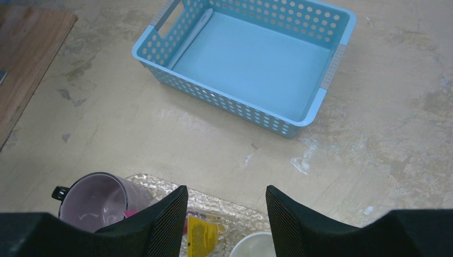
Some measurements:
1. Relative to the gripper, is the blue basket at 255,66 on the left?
nope
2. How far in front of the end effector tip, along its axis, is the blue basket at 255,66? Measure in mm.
approximately 312mm
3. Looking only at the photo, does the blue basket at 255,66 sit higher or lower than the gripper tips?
higher
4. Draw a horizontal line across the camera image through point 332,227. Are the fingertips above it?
yep
